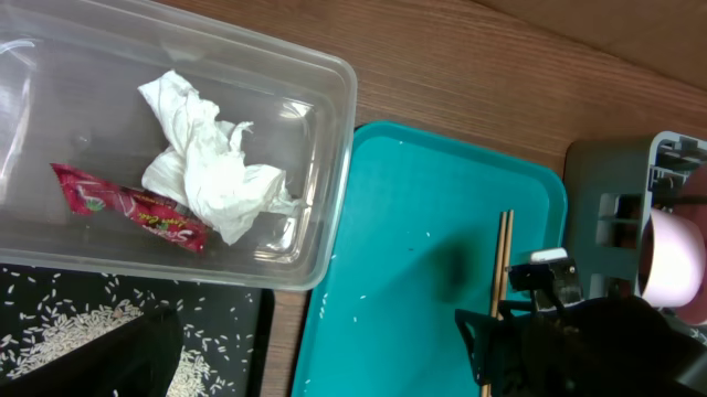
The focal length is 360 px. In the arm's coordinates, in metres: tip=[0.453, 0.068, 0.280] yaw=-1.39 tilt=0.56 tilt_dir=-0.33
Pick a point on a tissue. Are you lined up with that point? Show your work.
Tissue: at (197, 172)
Going straight down, the gripper lands at: (272, 238)
Offset right in the picture ≈ -0.066 m
Offset up in the picture ≈ 0.061 m
Picture right, in the arm's axes = (cos(yaw), sin(yaw)) = (cos(-1.39), sin(-1.39)) = (0.180, -0.984)
Picture up, in the arm's axes = (-sin(yaw), cos(yaw)) = (0.984, 0.180)
Move = offset right × picture right + offset up × picture up = -0.066 × (0.180, -0.984) + 0.061 × (0.984, 0.180) = (0.048, 0.076) m
Target = tip + move = (0.453, 0.068) + (0.048, 0.076) = (0.501, 0.144) m
Distance to move = √(0.048² + 0.076²) = 0.090 m
Lined up (within 0.02 m)? 0.090 ≥ 0.02, so no
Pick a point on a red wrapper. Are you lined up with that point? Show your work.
Red wrapper: at (94, 194)
Going straight down, the gripper lands at: (272, 238)
Offset right in the picture ≈ -0.150 m
Offset up in the picture ≈ 0.041 m
Picture right, in the arm's axes = (cos(yaw), sin(yaw)) = (cos(-1.39), sin(-1.39)) = (0.180, -0.984)
Picture up, in the arm's axes = (-sin(yaw), cos(yaw)) = (0.984, 0.180)
Move = offset right × picture right + offset up × picture up = -0.150 × (0.180, -0.984) + 0.041 × (0.984, 0.180) = (0.013, 0.155) m
Target = tip + move = (0.453, 0.068) + (0.013, 0.155) = (0.466, 0.223) m
Distance to move = √(0.013² + 0.155²) = 0.156 m
Lined up (within 0.02 m)? 0.156 ≥ 0.02, so no
